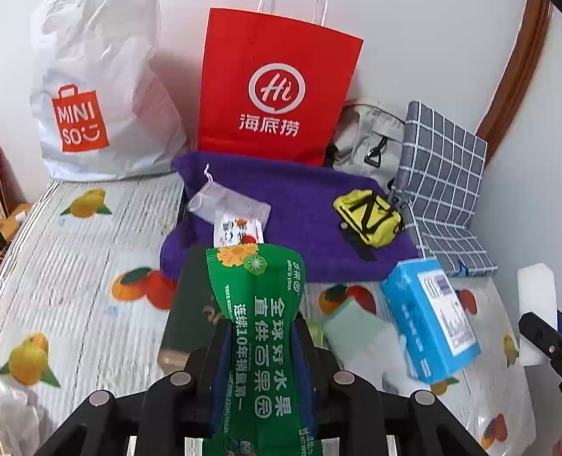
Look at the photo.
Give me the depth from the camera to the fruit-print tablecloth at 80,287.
244 millimetres
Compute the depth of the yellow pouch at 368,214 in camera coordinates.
417 millimetres
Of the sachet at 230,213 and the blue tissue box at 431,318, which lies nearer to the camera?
The blue tissue box
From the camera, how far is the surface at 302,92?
383 millimetres
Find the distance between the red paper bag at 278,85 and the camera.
370 millimetres
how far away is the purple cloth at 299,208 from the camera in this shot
424 millimetres
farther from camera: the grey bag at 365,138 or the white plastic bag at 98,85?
The grey bag
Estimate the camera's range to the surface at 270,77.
358 millimetres
